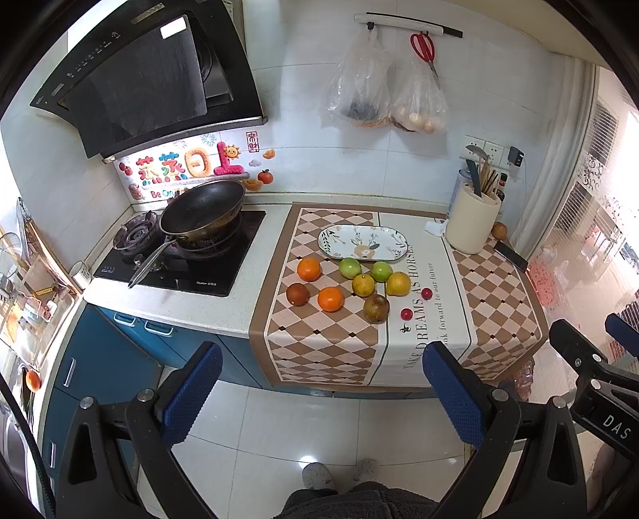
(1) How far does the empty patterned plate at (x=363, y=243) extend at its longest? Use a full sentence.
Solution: The overall length of the empty patterned plate at (x=363, y=243) works out to 282 mm.
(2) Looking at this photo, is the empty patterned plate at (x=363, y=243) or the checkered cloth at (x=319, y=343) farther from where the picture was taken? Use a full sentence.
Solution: As for the empty patterned plate at (x=363, y=243) and the checkered cloth at (x=319, y=343), the farther away is the empty patterned plate.
